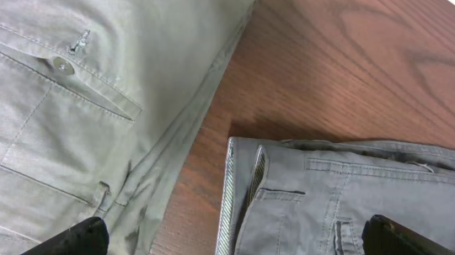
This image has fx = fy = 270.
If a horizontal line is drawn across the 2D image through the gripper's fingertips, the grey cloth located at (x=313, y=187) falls above it.
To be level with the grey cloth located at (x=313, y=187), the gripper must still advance 13.9 centimeters.
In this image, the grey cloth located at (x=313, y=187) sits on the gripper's right.
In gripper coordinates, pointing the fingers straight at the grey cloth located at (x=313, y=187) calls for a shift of 7.3 centimeters to the right and 8.6 centimeters down.
